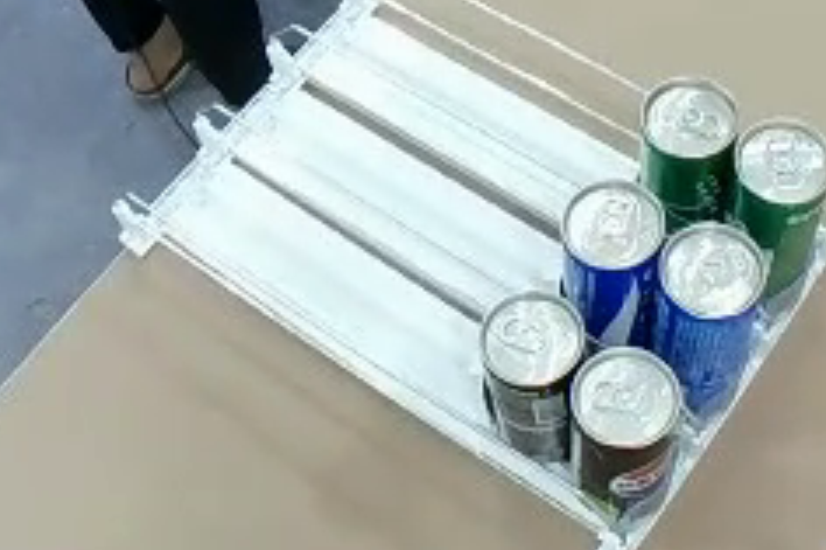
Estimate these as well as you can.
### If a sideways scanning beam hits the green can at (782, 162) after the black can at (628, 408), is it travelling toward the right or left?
right

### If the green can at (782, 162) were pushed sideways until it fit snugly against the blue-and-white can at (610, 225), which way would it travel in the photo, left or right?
left

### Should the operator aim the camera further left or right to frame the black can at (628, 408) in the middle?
right

